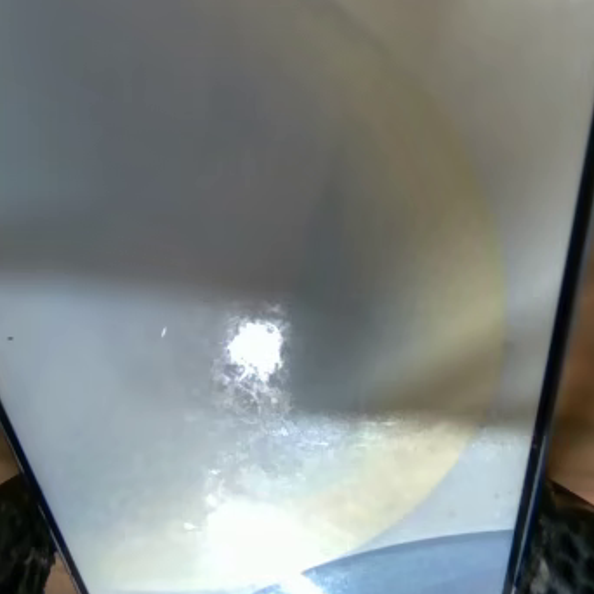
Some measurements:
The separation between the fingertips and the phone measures 6 cm.
